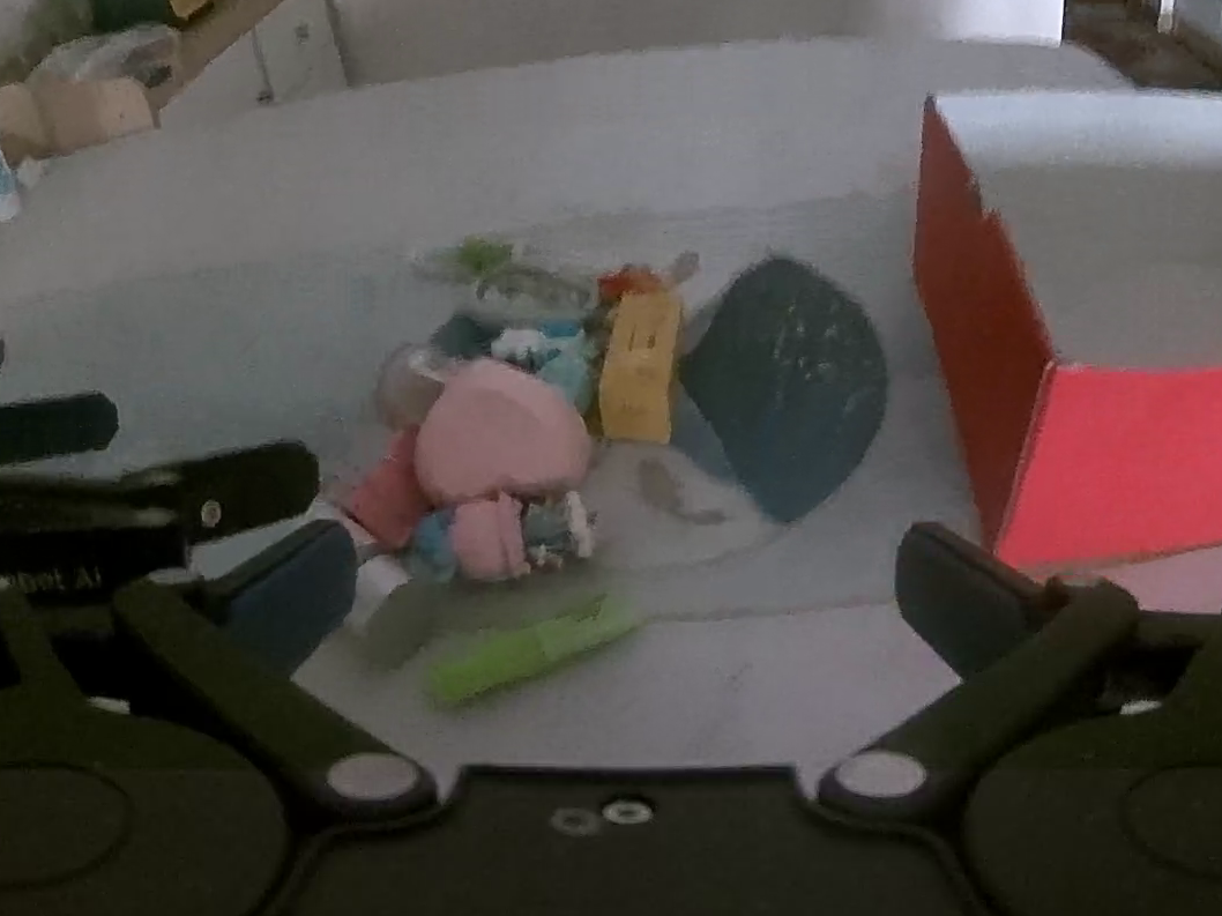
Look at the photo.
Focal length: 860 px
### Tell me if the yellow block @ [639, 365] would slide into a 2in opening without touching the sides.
yes

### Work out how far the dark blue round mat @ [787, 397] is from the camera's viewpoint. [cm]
36.8

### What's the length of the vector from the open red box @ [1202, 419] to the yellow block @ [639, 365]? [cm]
21.9

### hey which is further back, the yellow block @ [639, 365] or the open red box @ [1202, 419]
yellow block

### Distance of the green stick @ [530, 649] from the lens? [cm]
27.1

